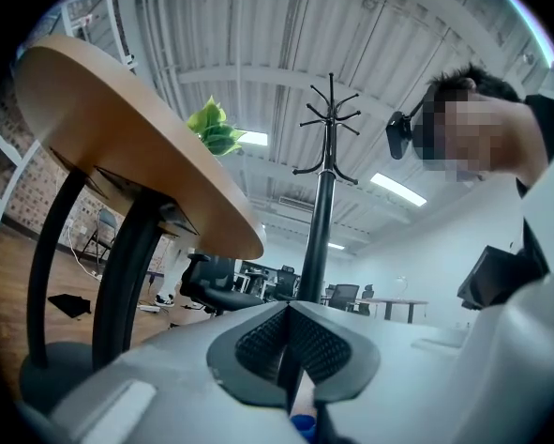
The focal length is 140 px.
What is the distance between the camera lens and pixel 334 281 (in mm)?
4777

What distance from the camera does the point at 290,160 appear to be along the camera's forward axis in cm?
278.3

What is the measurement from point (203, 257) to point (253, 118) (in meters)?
2.44

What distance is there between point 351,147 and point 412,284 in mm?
3159

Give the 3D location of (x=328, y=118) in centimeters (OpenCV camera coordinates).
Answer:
(23.4, -49.0, 56.4)

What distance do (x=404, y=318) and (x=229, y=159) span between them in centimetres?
504.7

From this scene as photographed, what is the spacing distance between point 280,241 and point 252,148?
11.478 feet

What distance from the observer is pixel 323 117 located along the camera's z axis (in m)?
0.57

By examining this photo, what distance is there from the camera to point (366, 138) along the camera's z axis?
1891 millimetres

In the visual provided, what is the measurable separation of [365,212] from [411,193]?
1.75 m

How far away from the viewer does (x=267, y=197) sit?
414.4cm

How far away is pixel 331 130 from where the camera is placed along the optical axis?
51.2cm

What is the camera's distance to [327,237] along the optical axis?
31.4 centimetres

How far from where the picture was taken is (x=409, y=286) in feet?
7.30

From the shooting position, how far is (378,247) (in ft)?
12.28

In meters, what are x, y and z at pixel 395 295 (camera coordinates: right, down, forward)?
(2.853, 1.746, 2.512)

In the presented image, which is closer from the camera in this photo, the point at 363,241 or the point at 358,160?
the point at 358,160

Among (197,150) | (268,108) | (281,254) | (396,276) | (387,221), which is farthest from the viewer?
(281,254)

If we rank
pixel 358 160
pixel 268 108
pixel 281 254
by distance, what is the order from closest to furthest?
1. pixel 268 108
2. pixel 358 160
3. pixel 281 254

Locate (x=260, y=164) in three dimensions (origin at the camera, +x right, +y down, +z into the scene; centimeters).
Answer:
(-36.4, -122.0, 291.5)

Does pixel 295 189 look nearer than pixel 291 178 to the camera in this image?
No

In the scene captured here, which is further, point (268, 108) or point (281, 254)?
point (281, 254)

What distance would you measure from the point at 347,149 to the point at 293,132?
0.98 m
